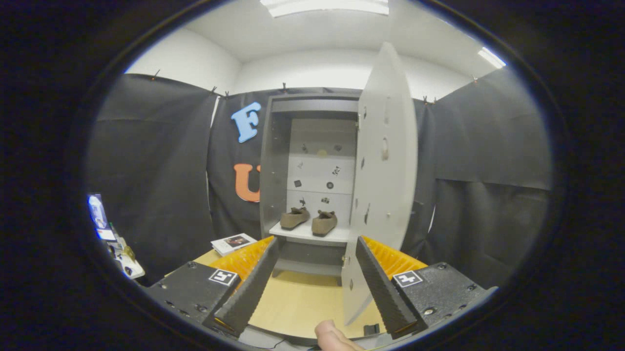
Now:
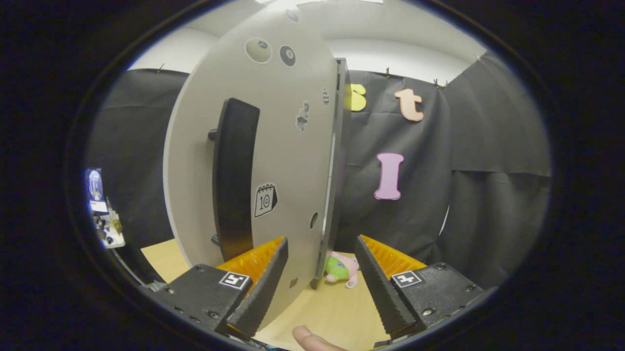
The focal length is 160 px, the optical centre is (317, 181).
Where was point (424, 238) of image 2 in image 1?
[415, 235]
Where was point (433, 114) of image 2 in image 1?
[422, 130]
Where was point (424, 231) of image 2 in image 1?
[415, 229]
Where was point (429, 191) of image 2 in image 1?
[417, 197]
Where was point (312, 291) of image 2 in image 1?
[342, 288]
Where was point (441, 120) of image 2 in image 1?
[427, 135]
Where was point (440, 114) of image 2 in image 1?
[427, 130]
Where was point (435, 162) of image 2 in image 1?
[422, 172]
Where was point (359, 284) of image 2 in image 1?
hidden
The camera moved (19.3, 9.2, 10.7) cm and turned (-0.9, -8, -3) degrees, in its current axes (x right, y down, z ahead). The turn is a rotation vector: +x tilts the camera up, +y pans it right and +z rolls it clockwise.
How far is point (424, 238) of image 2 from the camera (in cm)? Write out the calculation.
In image 1: (415, 235)
Lens distortion: too large to triangulate
Estimated depth ≈ 84.9 cm
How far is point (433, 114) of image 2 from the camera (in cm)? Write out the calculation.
In image 1: (422, 130)
Lens distortion: too large to triangulate
Estimated depth ≈ 75.5 cm
